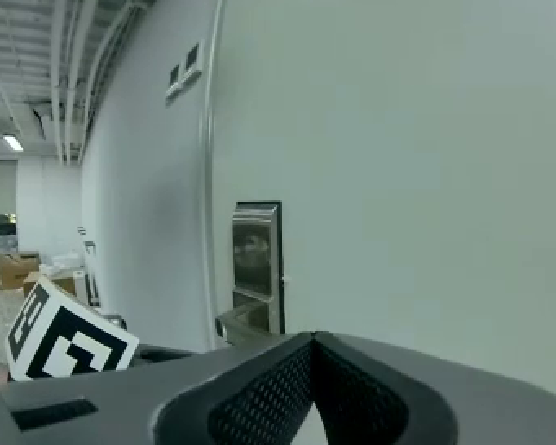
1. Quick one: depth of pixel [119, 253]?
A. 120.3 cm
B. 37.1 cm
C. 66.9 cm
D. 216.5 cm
A.
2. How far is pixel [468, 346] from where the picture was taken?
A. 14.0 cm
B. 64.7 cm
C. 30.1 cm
A.
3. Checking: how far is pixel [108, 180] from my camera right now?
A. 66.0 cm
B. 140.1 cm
B.
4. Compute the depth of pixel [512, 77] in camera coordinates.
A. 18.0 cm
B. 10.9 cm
B.
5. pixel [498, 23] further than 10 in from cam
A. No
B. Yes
A.
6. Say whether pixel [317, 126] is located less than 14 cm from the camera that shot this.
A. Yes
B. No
B.
